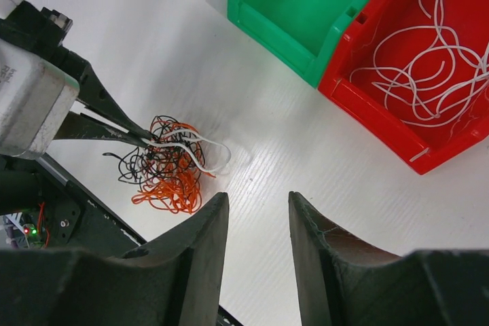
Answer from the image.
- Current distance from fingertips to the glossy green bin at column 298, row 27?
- approximately 22.7 centimetres
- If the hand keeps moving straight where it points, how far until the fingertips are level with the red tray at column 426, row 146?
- approximately 7.6 centimetres
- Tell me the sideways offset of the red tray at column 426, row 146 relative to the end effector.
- right: 13.3 centimetres
